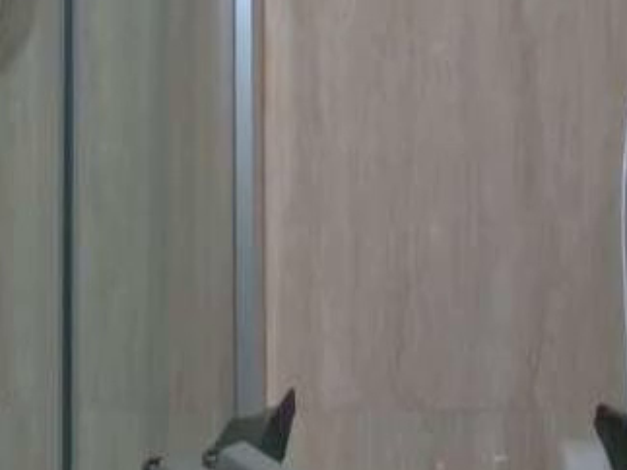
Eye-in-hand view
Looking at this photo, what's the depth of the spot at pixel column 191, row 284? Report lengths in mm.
673 mm
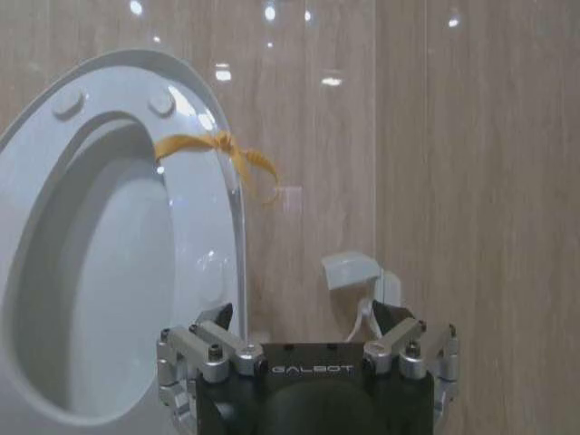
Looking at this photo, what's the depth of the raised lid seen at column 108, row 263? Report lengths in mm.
422 mm
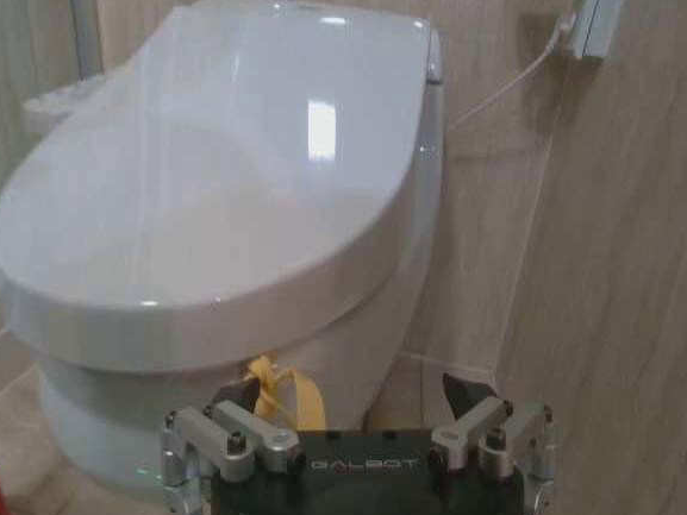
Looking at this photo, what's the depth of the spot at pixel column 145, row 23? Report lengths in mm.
807 mm
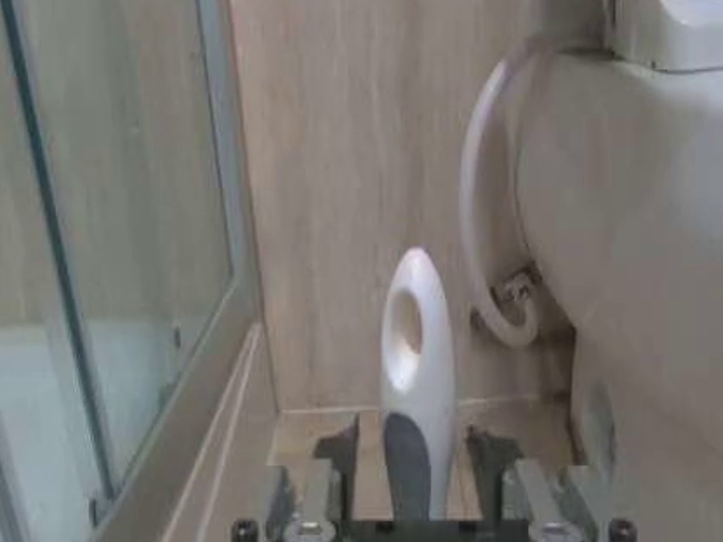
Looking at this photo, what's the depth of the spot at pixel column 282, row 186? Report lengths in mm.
678 mm
